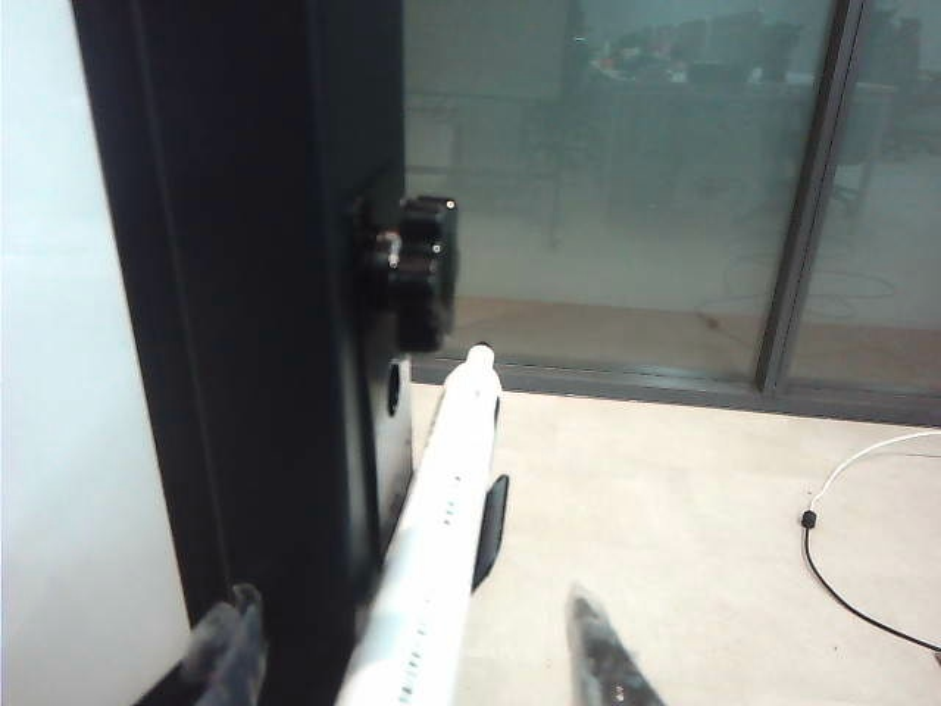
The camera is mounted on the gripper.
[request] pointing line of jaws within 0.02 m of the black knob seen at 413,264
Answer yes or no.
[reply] no
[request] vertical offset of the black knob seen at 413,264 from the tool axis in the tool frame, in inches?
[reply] up by 1.8 in
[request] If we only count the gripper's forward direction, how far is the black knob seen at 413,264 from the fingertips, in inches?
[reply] 0.7 in
